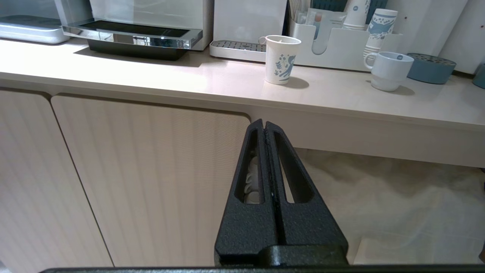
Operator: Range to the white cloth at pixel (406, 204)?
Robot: 29.1 inches
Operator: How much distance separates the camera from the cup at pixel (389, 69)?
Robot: 21.4 inches
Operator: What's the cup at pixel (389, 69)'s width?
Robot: 3.6 inches
